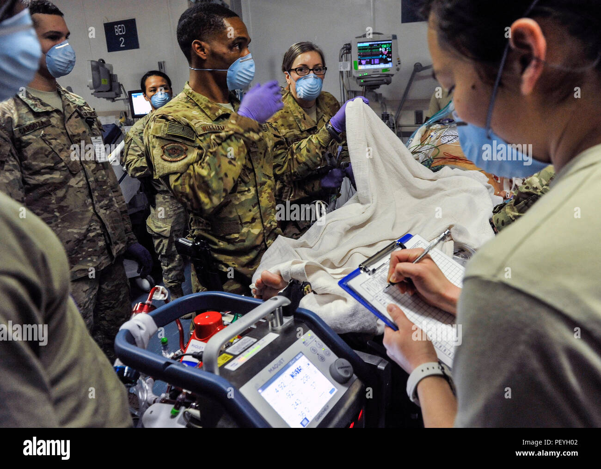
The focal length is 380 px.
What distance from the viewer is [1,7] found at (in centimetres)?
59

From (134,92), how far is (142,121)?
1514mm

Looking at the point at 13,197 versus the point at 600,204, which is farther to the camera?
the point at 13,197

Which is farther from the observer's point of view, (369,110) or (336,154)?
(336,154)

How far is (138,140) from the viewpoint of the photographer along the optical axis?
2.86 metres

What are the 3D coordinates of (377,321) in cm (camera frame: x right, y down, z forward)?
(21, 24, 106)

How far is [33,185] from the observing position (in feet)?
5.78

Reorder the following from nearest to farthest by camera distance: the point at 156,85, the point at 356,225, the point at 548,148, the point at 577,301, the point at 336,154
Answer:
1. the point at 577,301
2. the point at 548,148
3. the point at 356,225
4. the point at 336,154
5. the point at 156,85

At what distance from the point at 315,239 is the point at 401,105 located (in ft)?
10.3

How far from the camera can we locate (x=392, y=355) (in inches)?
32.3

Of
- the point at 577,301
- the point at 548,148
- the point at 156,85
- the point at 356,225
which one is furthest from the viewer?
the point at 156,85

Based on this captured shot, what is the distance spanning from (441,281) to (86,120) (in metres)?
1.97

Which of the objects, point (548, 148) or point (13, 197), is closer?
point (548, 148)

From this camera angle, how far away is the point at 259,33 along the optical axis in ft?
14.0

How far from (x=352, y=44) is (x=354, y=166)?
2309 mm

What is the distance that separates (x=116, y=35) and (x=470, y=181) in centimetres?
415

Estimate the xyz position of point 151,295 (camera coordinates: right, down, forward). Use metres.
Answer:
(-0.37, 0.15, 0.96)

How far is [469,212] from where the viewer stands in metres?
1.57

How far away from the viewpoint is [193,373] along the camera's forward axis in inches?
24.9

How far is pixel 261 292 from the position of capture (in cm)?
125

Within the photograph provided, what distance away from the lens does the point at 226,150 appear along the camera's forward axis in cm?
144

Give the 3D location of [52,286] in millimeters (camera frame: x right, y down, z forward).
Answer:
(-307, 65, 475)

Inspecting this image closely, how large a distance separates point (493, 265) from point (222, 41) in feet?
5.04
